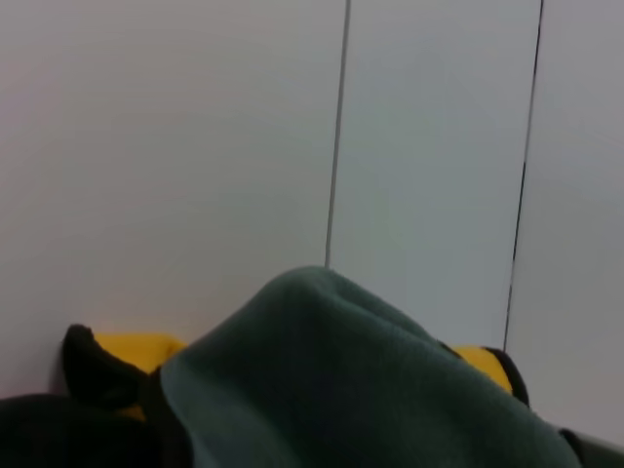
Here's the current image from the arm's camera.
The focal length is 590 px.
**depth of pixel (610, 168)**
68 cm

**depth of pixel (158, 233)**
30 cm

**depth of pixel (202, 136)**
32 cm

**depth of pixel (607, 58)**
67 cm

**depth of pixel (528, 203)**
71 cm

